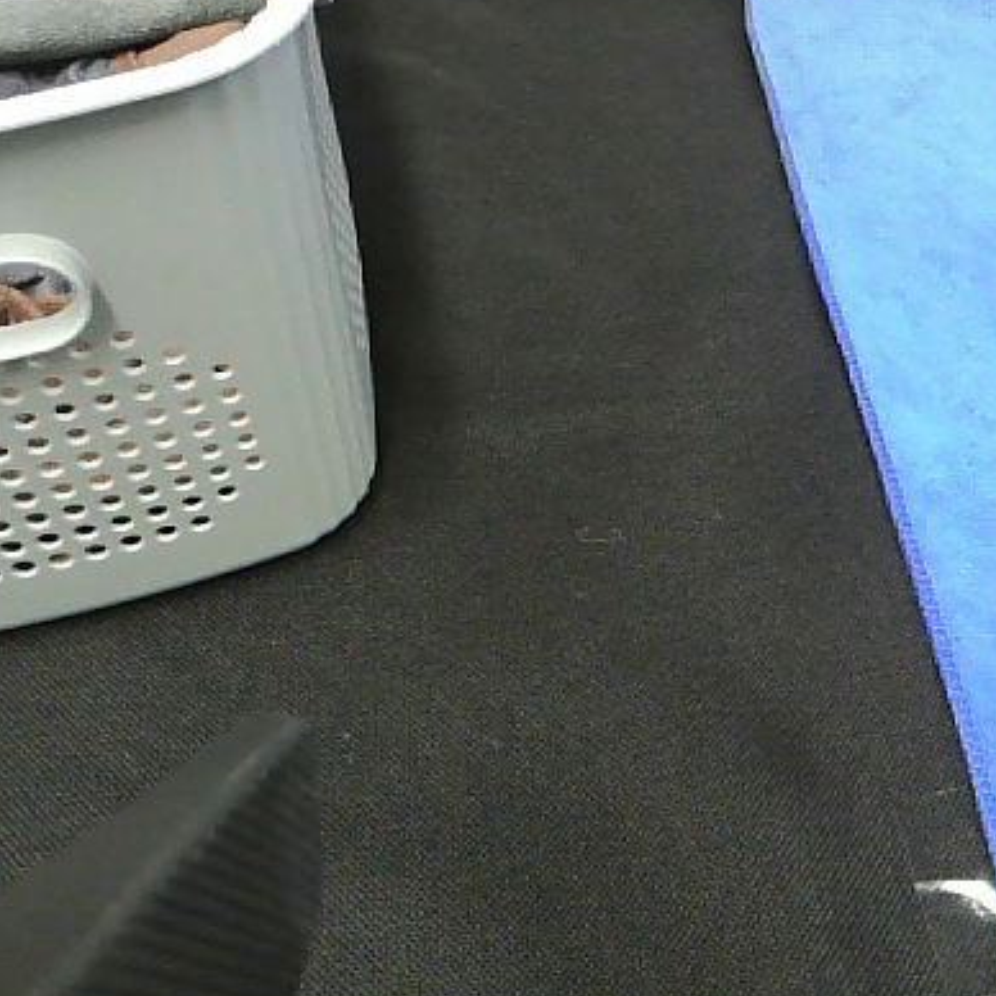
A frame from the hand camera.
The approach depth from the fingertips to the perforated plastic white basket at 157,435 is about 10 in.
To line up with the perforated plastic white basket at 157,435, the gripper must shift left.
